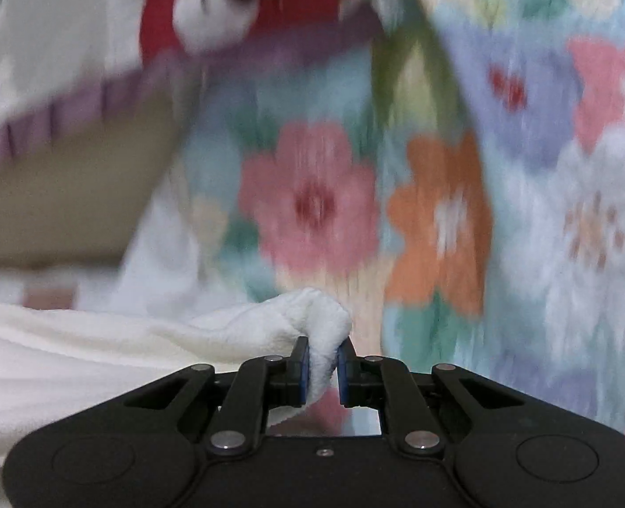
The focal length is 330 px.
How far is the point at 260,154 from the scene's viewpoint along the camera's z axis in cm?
31.0

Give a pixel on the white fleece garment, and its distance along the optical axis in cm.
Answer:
(106,352), 16.7 cm

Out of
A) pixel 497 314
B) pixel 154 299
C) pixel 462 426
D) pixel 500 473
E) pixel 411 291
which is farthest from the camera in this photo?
pixel 411 291

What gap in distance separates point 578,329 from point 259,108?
0.34 m

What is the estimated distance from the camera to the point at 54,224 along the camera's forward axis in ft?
0.89

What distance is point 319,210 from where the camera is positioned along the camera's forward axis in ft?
1.12

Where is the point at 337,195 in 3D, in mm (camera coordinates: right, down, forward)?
(25, -61, 340)

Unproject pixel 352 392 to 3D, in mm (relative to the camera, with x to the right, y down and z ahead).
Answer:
(11, 41, 91)

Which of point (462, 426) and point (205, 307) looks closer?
point (462, 426)

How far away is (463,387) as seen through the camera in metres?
0.07

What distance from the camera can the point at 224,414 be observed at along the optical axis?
64 millimetres

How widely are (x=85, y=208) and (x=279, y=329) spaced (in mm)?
273

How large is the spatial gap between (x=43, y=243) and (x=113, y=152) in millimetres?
132

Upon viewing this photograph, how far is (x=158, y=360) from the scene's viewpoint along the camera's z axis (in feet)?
0.53

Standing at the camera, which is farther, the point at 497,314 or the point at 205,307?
the point at 205,307

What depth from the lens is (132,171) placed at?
288mm

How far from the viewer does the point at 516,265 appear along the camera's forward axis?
225mm

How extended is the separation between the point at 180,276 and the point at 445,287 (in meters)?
0.25
